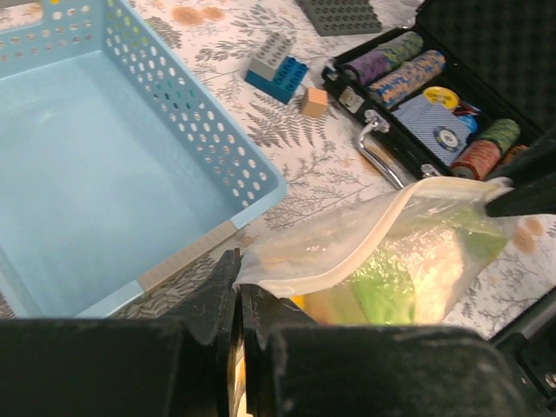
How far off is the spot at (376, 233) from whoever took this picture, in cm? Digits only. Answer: 14.7
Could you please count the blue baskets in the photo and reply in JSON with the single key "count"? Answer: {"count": 1}
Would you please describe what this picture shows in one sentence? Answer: A dark gripper is at a translucent plastic bag with green and yellow contents, on a leaf-patterned surface that also holds a blue basket, a few toy bricks, a small orange block and an open black case of what look like poker chips and cards.
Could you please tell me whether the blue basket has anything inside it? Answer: No, the blue basket looks empty.
